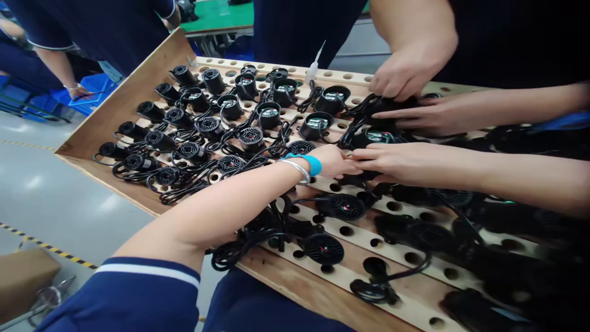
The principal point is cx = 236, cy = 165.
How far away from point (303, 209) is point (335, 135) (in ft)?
0.82

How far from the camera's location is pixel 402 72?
9.55 inches

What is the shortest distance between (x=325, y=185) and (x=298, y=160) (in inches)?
6.85

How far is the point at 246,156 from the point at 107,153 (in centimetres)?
39.2

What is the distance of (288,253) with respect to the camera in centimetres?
29.2

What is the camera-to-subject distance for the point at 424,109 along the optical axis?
253mm

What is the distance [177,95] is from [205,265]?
22.45 inches

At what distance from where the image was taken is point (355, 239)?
0.28 m

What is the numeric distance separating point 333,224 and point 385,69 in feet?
1.29

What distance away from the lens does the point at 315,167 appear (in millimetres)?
200

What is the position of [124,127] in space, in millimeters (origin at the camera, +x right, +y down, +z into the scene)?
(-328, -150, 427)

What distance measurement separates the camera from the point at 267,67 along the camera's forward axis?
0.47 metres

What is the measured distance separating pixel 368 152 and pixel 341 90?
233 millimetres

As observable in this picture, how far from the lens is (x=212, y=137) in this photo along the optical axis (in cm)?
39.4

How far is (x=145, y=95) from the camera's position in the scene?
48.8 centimetres

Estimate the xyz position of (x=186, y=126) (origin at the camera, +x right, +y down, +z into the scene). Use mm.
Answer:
(-149, -154, 434)

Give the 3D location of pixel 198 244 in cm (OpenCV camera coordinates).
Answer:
(-3.5, 9.7, 13.6)

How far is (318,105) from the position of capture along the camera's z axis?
36.5cm
